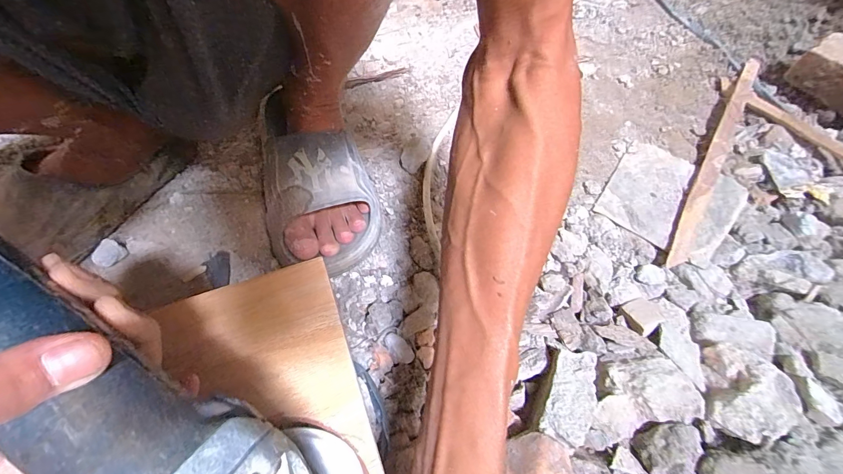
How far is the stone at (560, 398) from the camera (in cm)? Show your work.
Edges: (588, 351), (557, 439)
Physical span ≈ 8.4 cm
Span in pixels = √((588 - 557)² + (439 - 351)²) = 93 px
Focal length ≈ 360 px
Distance from the camera = focal length · physical span / span in pixels = 360 · 8.4 / 93 = 32.5 cm
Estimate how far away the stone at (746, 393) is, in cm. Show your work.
Edges: (751, 352), (751, 443)
Physical span ≈ 8.1 cm
Span in pixels = 443 - 352 = 91 px
Distance from the camera = focal length · physical span / span in pixels = 360 · 8.1 / 91 = 32.0 cm
